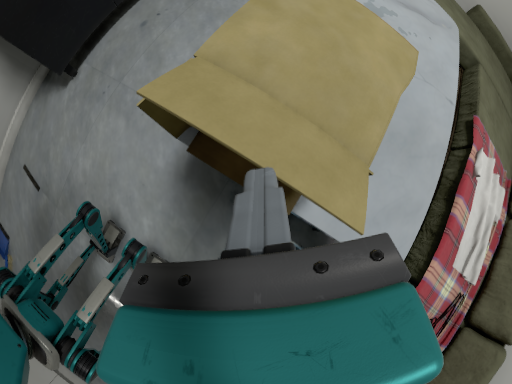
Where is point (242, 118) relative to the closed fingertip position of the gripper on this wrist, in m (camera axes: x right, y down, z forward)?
(-0.017, -0.062, 0.034)

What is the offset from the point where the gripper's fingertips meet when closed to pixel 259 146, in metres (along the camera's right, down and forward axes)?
(-0.002, -0.034, 0.025)

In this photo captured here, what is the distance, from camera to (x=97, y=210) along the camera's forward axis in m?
0.552

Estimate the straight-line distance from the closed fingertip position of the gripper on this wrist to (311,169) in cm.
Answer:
6.1

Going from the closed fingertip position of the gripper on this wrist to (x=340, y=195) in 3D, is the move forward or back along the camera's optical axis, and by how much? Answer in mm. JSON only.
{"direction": "forward", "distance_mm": 37}

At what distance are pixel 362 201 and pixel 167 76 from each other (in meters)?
0.233

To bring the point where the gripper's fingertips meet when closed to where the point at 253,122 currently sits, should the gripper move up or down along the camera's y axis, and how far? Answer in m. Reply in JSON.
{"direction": "up", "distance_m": 0.059}

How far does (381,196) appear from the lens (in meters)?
0.458

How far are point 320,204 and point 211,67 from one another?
187mm

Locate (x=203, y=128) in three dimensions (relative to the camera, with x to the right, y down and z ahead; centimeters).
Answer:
(-4.2, -5.1, 16.5)

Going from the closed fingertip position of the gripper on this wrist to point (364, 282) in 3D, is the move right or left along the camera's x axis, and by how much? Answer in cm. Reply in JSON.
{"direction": "right", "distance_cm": 2.4}

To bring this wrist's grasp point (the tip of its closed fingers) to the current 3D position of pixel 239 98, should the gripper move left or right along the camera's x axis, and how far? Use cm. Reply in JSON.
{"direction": "left", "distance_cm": 2.2}

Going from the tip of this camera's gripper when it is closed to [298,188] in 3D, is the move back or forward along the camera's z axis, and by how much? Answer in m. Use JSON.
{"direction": "forward", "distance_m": 0.020}

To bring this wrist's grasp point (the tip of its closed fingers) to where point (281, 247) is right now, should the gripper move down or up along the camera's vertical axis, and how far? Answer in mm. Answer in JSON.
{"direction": "down", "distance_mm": 26}

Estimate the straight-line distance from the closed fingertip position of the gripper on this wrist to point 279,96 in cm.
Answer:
13.0

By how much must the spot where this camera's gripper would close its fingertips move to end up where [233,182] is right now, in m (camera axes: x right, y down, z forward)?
(-0.106, -0.038, 0.807)

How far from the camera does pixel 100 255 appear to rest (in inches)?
34.48

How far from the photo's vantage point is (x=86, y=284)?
88.7 centimetres

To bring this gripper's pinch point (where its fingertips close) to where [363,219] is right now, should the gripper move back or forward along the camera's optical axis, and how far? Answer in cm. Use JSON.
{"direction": "forward", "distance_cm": 3.6}

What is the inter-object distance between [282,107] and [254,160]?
8.9 cm
